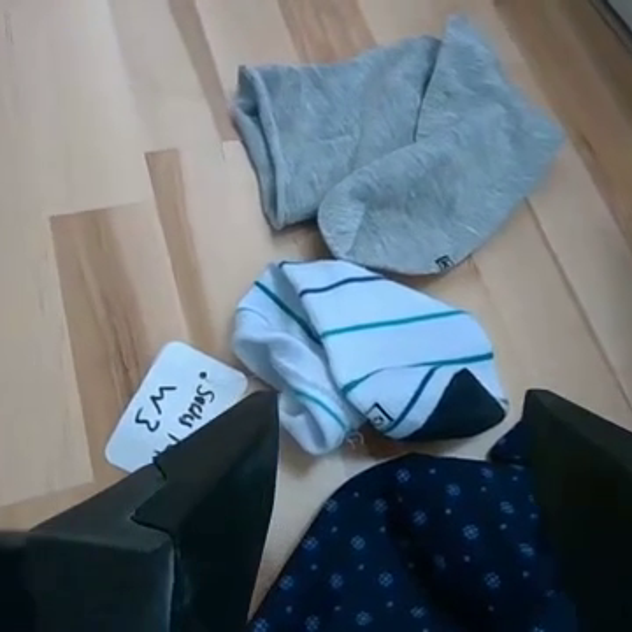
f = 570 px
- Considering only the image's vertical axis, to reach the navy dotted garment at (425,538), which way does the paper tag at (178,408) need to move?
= down
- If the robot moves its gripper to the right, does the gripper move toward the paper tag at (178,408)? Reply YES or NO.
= NO.
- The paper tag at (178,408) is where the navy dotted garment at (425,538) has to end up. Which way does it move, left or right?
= left
